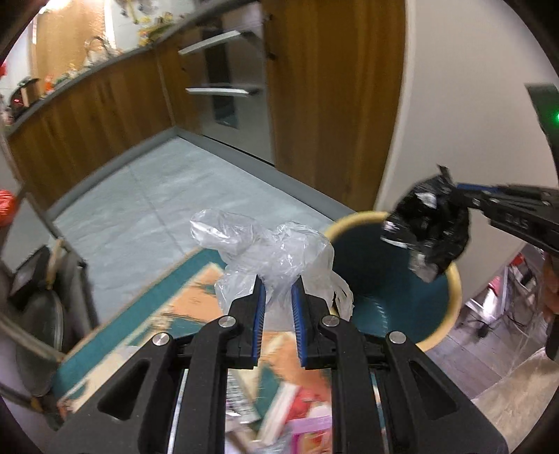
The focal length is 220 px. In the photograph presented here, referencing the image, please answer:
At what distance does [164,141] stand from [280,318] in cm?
166.1

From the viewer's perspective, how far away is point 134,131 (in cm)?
114.5

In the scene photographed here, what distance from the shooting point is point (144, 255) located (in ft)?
2.233

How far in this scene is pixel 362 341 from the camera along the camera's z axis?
65 millimetres

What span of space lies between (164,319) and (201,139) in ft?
3.709

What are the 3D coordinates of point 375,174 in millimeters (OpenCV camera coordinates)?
(249, -138, 490)

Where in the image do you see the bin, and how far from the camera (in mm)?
[454, 297], 242 mm

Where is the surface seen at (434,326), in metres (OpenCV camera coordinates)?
(0.247, 0.151, 0.244)

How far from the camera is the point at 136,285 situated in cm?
59.4

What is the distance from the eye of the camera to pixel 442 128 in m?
0.224

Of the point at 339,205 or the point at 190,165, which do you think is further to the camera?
the point at 190,165

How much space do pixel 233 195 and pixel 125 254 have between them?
511 mm

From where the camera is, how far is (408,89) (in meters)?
0.228

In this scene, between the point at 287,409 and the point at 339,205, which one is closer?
the point at 287,409

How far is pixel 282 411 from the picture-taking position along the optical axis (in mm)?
178

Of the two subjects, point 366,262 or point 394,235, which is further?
point 366,262

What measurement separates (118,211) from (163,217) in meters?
0.333

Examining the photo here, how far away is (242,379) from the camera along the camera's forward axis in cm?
23.0
